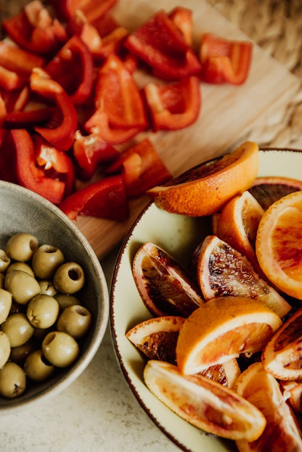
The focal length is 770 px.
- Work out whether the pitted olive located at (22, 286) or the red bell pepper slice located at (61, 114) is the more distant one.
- That would be the red bell pepper slice.
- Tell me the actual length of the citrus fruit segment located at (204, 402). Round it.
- About 3 inches, I think.
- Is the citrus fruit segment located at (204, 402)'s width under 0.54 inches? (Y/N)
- N
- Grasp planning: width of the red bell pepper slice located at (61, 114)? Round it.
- I'd say 1 inch.
